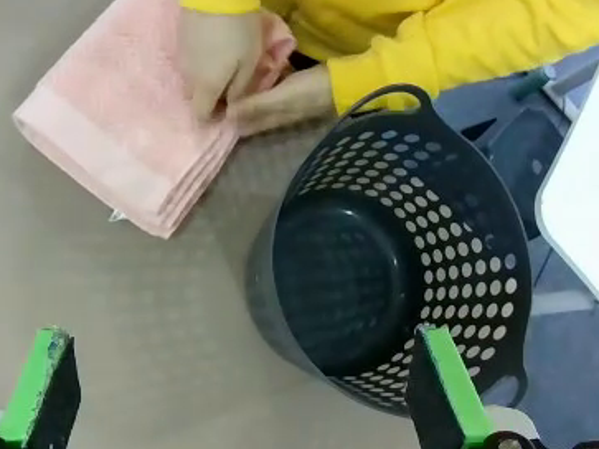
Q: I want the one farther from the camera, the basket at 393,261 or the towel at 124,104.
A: basket
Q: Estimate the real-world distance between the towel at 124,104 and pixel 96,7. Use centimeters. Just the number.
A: 16.7
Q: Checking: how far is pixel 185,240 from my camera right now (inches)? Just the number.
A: 24.5
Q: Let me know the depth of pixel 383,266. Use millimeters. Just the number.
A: 684
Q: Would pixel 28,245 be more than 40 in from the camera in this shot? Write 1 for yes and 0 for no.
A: 0
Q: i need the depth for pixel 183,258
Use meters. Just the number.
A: 0.618
